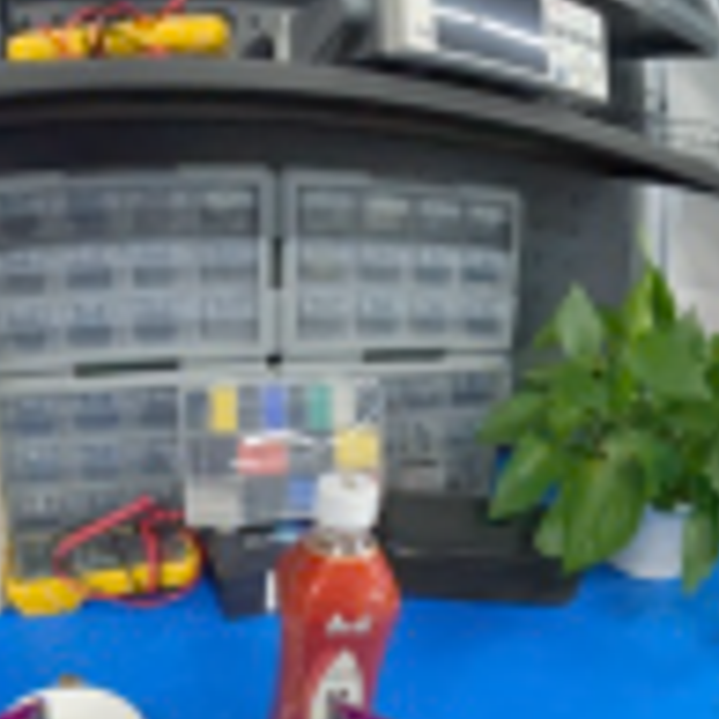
With the shelf at x=166, y=92 set to zero depth, the green potted plant at x=700, y=426 sits at 4.8 inches.
Looking at the red bottle at x=315, y=670 and the point at x=144, y=100, the camera sits closer to the red bottle at x=315, y=670.
Of the point at x=322, y=255 and the point at x=478, y=670, nearest the camera position is the point at x=478, y=670.
